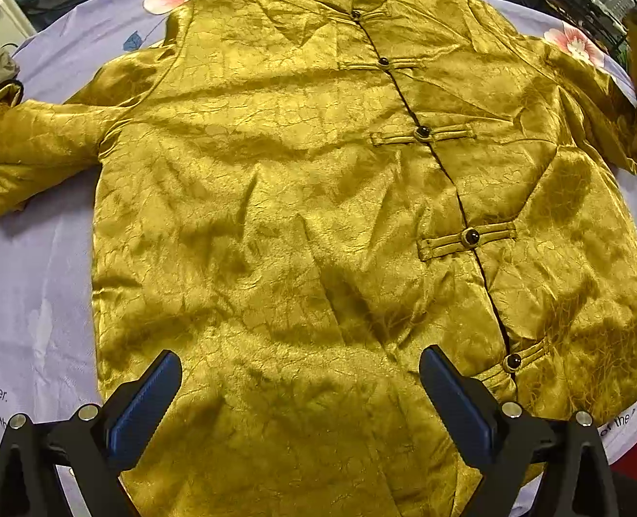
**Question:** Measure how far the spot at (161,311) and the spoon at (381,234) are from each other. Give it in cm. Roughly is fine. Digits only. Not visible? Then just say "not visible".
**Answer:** not visible

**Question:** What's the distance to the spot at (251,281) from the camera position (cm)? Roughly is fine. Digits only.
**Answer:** 18

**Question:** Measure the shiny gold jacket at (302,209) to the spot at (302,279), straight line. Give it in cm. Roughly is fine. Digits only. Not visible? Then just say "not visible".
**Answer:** 5

